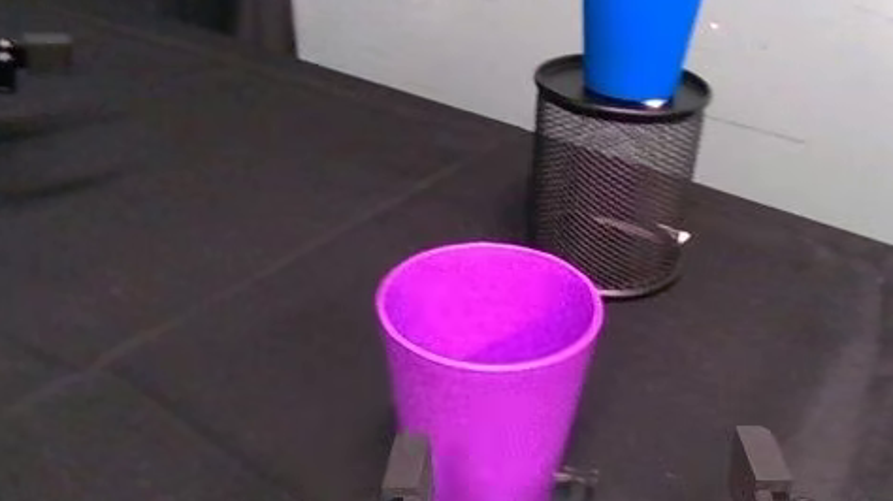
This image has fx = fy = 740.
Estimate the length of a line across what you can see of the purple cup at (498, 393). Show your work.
True size: about 5.3 cm
Endpoints: (398, 413), (585, 377)
Apparent size = sqrt((585 - 398)^2 + (413 - 377)^2) = 190 px
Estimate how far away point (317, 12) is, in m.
1.043
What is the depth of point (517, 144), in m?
0.532
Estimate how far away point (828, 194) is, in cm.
72.5
